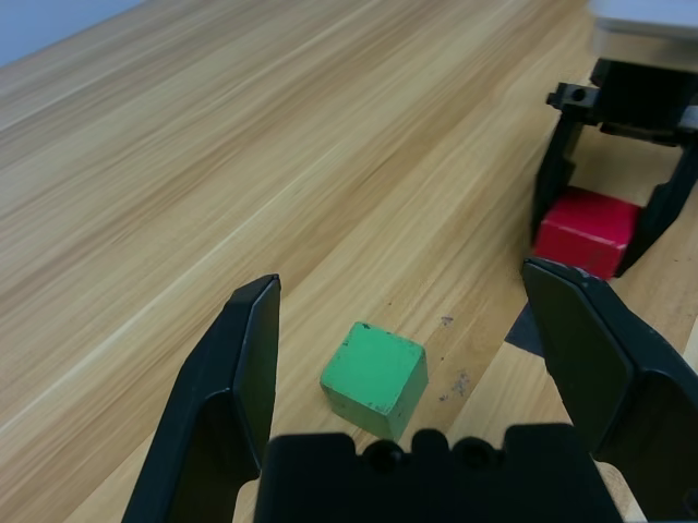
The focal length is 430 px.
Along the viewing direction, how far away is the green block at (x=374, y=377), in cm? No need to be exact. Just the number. 20
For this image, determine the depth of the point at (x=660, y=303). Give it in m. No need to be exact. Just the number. 0.25
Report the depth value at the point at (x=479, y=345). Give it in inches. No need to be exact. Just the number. 10
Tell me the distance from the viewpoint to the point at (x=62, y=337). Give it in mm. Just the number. 286
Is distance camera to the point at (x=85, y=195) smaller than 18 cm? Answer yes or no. No
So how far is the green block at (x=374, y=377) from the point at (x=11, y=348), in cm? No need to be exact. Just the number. 25
